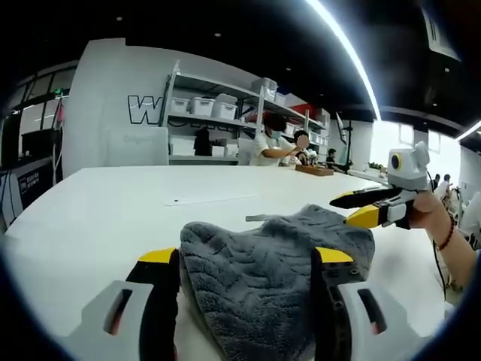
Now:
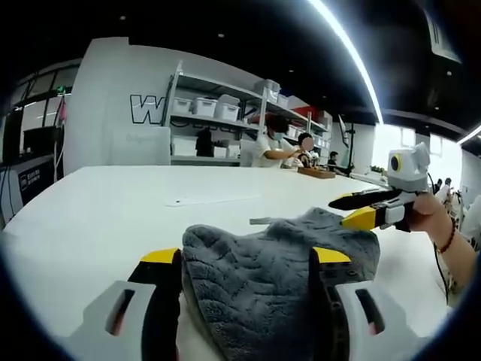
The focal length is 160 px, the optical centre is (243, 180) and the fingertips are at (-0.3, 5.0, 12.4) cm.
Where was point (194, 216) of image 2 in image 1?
[192, 214]
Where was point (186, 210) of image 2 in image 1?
[184, 209]
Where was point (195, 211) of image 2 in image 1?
[193, 210]
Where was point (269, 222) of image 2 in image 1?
[264, 219]
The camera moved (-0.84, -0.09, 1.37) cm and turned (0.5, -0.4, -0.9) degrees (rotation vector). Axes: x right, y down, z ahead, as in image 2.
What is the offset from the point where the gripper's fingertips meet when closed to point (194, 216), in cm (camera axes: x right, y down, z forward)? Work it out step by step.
In image 1: (192, 214)
Lens distortion: small
Corrected for the turn = (192, 214) rotated by (-0.5, 0.4, 0.9) degrees = (193, 215)
Disparity in x = 193 - 194 = -1 px, too small to triangulate
Estimated depth ≈ 30.6 cm
Right of the camera ≈ -10.0 cm
Down from the camera ≈ 7.4 cm
Offset = (right, down, depth) - fingertips = (-10.0, 7.4, 30.6) - (-0.3, 5.0, 12.4) = (-9.7, 2.4, 18.2) cm
Between the fingers? no
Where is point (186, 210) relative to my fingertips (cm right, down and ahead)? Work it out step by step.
In image 1: (184, 209)
Lens distortion: small
Corrected for the turn = (184, 209) rotated by (-0.5, 0.4, 0.9) degrees = (185, 209)
Disparity in x = 185 - 186 = -1 px, too small to triangulate
Estimated depth ≈ 33.0 cm
Right of the camera ≈ -12.6 cm
Down from the camera ≈ 6.6 cm
Offset = (right, down, depth) - fingertips = (-12.6, 6.6, 33.0) - (-0.3, 5.0, 12.4) = (-12.3, 1.6, 20.6) cm
Between the fingers? no
